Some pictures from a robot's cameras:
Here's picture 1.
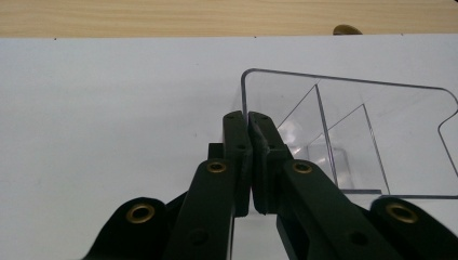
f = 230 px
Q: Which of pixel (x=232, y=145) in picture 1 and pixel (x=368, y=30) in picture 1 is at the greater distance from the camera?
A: Pixel (x=368, y=30) in picture 1.
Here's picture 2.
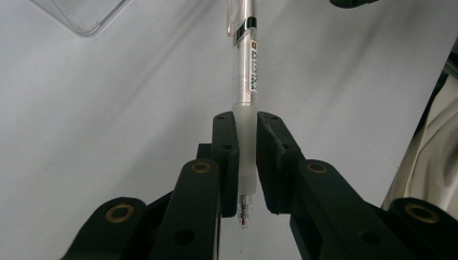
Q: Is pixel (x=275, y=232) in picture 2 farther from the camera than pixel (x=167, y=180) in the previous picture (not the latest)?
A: No.
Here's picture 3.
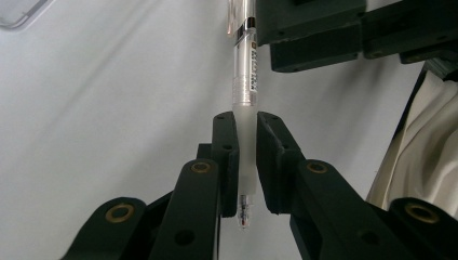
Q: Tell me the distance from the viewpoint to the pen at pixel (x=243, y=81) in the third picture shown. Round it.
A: 4 inches.
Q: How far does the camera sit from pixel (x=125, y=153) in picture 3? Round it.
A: 5 inches.
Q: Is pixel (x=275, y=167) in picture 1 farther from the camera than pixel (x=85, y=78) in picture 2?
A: No.
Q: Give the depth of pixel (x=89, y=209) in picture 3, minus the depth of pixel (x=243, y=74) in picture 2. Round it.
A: 1 inch.
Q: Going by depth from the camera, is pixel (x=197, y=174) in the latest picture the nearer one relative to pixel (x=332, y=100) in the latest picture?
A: Yes.
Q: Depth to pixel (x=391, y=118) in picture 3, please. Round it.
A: 7 inches.
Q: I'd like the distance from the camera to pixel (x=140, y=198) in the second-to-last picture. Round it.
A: 5 inches.
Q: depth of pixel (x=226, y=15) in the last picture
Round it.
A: 6 inches.
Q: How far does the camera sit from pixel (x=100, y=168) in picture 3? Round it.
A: 5 inches.
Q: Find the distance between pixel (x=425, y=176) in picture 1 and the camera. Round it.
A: 9 inches.
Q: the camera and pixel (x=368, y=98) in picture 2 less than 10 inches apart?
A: Yes.
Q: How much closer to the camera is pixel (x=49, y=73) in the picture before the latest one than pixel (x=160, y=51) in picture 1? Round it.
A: 4 inches.
